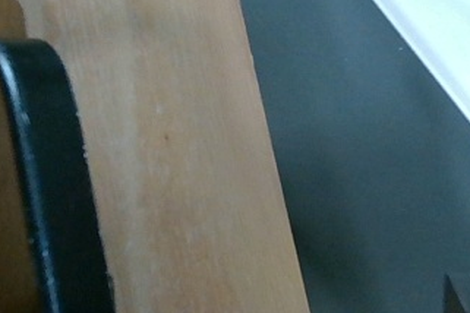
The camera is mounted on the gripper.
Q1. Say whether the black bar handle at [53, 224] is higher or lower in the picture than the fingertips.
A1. higher

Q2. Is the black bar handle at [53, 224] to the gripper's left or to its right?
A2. left

